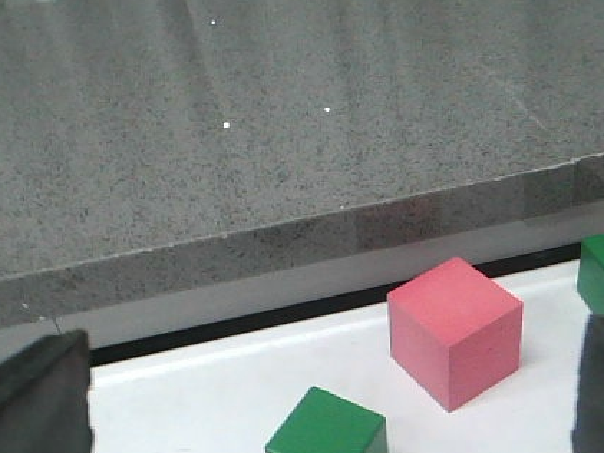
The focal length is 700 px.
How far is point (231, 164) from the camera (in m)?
0.540
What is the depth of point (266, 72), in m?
0.683
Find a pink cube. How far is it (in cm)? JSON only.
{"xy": [454, 320], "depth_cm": 42.6}
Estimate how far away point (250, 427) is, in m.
0.451
